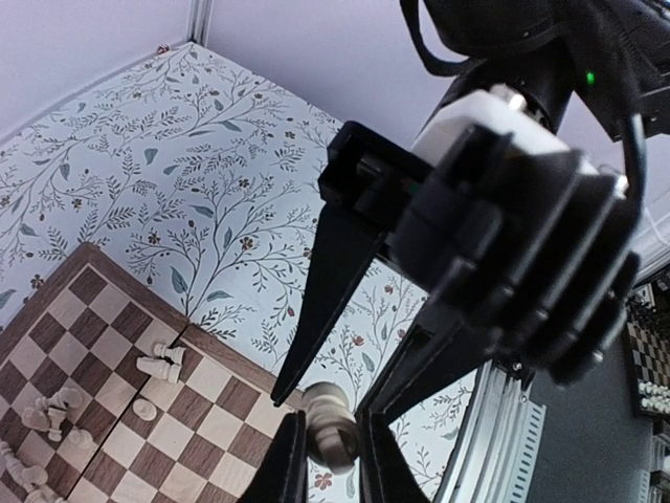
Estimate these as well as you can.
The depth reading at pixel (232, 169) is 44.9 centimeters.
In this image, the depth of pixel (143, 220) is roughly 36.6 centimeters.
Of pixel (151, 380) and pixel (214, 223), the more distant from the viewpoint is pixel (214, 223).
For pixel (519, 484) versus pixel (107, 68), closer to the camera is pixel (519, 484).
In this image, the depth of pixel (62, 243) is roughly 31.4 centimeters.
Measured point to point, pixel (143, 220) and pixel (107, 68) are 35.2 centimeters apart.
